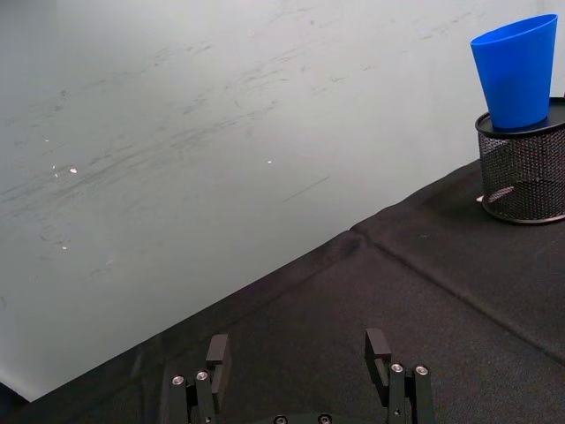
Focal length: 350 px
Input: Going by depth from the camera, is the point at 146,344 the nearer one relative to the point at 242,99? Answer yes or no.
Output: yes
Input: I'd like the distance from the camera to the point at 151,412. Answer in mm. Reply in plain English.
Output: From the viewpoint of this photo, the point at 151,412 is 310 millimetres away.
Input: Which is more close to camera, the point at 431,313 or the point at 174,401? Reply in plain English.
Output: Out of the point at 431,313 and the point at 174,401, closest to the camera is the point at 174,401.
